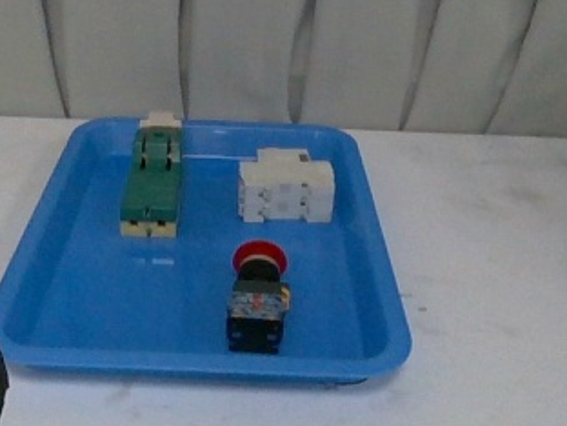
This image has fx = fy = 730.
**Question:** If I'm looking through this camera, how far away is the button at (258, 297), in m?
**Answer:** about 0.464 meters

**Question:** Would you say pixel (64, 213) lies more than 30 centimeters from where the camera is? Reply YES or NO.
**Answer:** YES

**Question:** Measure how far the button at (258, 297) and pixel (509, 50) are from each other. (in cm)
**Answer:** about 40.0 centimeters

